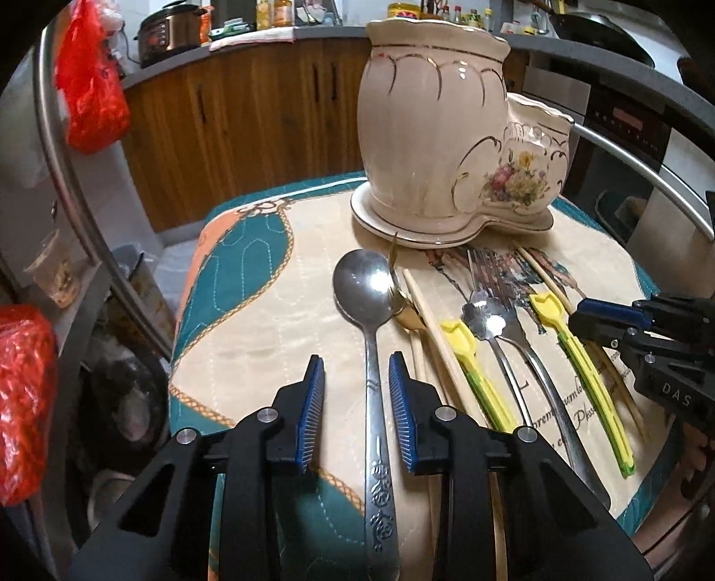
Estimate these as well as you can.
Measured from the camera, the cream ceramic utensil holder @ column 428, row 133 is 11.8 centimetres away.
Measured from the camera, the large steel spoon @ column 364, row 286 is 15.1 centimetres away.
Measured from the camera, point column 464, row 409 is 10.3 centimetres away.
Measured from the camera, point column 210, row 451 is 6.2 centimetres away.
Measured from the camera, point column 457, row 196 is 14.7 centimetres away.
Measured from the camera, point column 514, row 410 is 11.1 centimetres away.
